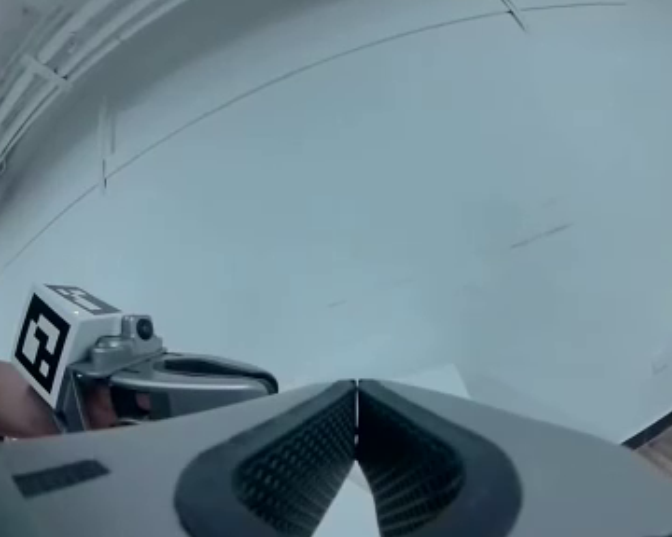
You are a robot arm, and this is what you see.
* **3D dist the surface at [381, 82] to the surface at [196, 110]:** 37 inches.
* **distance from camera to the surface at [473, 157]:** 37 inches.
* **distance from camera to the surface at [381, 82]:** 40 inches.
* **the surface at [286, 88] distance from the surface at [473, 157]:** 34 inches.
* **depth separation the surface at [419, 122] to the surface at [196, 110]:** 10 inches.
